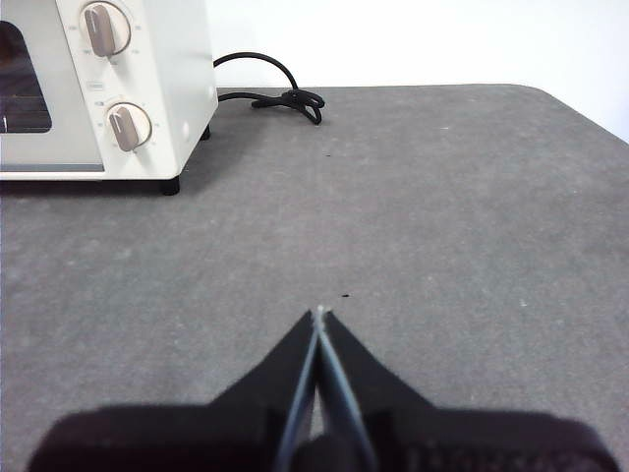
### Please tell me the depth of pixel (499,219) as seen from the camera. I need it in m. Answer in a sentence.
Pixel (499,219) appears at a camera distance of 0.401 m.

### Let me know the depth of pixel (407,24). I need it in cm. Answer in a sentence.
The z-distance from the camera to pixel (407,24) is 70.8 cm.

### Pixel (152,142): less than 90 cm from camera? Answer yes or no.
Yes

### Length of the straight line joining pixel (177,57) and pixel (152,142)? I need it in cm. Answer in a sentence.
A string stretched from pixel (177,57) to pixel (152,142) would measure 8.5 cm.

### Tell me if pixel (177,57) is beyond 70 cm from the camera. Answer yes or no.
No

